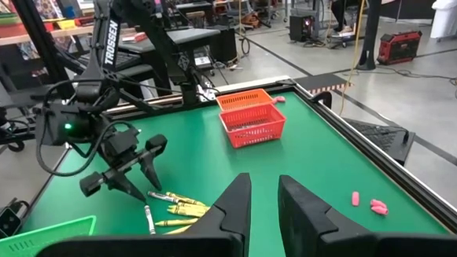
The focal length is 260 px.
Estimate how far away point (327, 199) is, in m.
0.471
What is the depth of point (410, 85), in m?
2.777
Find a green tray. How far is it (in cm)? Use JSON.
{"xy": [11, 252], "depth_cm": 40.4}
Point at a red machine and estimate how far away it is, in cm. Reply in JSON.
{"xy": [399, 43], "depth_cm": 328.3}
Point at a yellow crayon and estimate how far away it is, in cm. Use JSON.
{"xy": [177, 222], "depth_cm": 45.2}
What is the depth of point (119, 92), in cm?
51.0
